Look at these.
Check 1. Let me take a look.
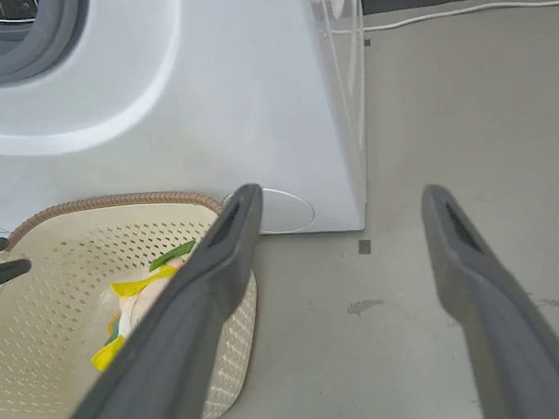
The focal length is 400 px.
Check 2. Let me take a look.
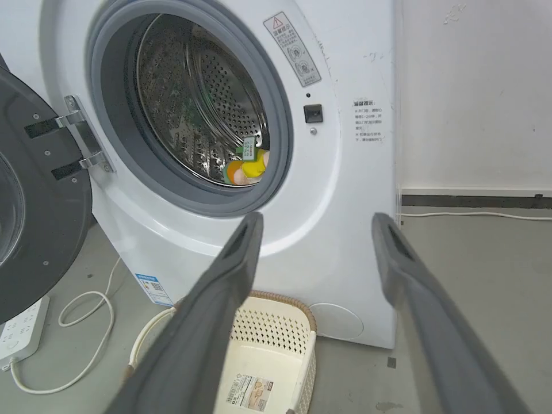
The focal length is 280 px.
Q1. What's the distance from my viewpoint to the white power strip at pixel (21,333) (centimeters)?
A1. 77.8

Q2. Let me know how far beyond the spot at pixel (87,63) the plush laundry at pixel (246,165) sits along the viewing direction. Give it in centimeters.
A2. 14.0

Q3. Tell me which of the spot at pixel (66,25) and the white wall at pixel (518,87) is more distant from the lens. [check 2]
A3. white wall at pixel (518,87)

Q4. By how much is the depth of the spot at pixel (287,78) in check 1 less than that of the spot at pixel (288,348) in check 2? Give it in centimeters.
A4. 27.2

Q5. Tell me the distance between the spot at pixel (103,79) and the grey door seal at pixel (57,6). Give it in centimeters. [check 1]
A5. 7.4

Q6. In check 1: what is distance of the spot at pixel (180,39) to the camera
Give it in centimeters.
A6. 29.3

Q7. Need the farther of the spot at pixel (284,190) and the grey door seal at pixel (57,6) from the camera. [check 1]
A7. spot at pixel (284,190)

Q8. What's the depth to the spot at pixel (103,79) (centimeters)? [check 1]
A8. 37.0

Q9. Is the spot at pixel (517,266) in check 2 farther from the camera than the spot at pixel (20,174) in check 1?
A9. yes

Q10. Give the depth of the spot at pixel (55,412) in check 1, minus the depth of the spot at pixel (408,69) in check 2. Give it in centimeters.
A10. -20.2

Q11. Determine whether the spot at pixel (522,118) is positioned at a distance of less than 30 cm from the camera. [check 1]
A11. no

